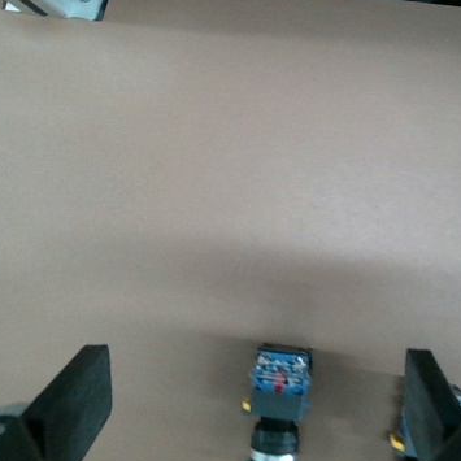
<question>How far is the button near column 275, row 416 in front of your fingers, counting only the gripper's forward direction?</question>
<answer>Still 0.125 meters.</answer>
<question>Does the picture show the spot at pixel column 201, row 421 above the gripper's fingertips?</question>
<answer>No.</answer>
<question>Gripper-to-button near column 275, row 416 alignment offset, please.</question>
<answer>Slide 0.000 meters right and 0.097 meters down.</answer>
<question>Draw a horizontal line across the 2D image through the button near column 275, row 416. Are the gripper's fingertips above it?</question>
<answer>Yes.</answer>
